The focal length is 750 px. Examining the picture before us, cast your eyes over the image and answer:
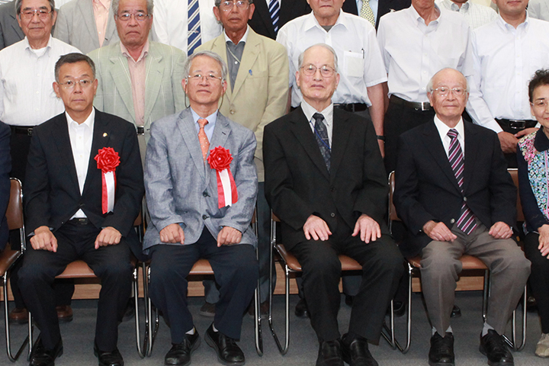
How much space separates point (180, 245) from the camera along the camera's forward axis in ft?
11.8

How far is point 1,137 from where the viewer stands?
3615 millimetres

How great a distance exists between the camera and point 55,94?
12.5 feet

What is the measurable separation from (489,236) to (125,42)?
2.09 meters

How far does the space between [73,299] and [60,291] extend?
43 cm

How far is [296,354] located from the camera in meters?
3.74

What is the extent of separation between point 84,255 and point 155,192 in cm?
45

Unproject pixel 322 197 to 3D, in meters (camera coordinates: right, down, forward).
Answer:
(0.23, 0.06, 3.72)

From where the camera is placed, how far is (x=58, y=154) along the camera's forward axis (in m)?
3.60

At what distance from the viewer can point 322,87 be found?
12.0 feet

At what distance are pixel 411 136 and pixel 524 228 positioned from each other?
71cm

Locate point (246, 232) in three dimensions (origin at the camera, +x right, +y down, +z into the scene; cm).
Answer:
(-14, 24, 370)

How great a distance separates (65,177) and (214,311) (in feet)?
3.79

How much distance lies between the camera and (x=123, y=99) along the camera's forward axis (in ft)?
13.0

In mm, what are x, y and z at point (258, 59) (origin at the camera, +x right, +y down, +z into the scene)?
(-86, -659, 3982)

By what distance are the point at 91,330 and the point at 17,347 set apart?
43 cm

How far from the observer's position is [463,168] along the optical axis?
12.6 ft

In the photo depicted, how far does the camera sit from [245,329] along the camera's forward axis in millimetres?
4027
